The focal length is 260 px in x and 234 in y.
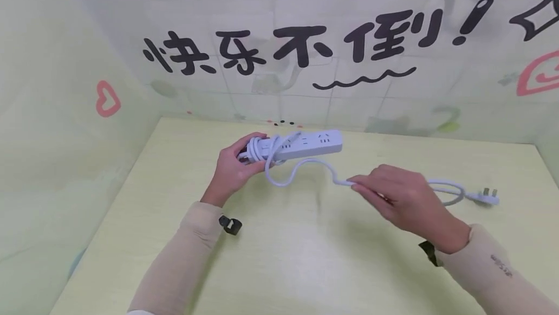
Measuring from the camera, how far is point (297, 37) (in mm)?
455

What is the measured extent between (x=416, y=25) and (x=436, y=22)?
1.21 inches

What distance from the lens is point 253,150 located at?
47.3 centimetres

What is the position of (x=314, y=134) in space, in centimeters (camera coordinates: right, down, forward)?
(6.6, -4.8, 48.6)

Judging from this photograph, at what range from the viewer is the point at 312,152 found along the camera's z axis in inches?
18.79

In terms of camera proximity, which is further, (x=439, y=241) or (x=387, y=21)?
(x=387, y=21)

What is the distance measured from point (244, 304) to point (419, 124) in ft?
1.928

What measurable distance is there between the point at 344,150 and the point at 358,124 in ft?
0.276

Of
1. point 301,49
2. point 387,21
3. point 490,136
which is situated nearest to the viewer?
point 387,21

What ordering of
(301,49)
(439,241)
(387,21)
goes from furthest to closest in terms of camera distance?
(301,49), (387,21), (439,241)

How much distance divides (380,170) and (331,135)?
132 mm

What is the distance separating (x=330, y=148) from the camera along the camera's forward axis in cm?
47.0

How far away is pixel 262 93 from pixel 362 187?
14.07 inches

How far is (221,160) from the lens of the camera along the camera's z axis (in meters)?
0.477

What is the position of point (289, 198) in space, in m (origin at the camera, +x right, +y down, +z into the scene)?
(0.022, 0.102, 0.597)

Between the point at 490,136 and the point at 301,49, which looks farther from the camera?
the point at 490,136

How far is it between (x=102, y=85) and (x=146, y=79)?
0.112 m

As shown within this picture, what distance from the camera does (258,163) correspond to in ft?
1.512

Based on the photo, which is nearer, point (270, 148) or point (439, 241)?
point (439, 241)

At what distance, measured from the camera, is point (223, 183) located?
1.509 ft

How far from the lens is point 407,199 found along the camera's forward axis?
1.074 feet

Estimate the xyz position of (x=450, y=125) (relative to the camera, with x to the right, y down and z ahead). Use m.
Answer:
(0.418, -0.086, 0.638)

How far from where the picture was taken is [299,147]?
47.0 centimetres
